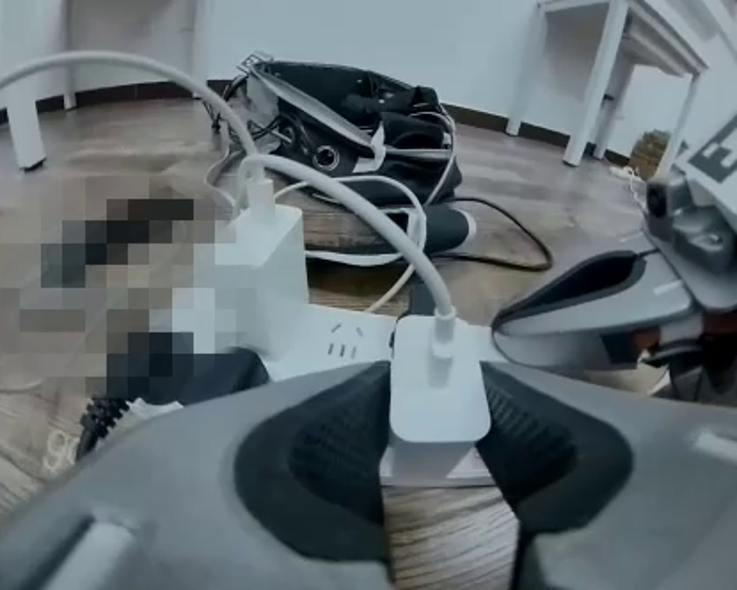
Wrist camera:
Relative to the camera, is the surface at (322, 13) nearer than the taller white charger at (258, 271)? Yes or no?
No.
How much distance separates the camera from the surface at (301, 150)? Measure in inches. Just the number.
12.7
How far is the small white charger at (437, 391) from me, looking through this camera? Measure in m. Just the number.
0.087
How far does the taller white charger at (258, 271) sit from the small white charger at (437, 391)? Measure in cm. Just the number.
7.8
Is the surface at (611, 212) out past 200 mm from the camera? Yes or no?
Yes.
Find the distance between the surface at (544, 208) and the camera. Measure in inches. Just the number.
16.1
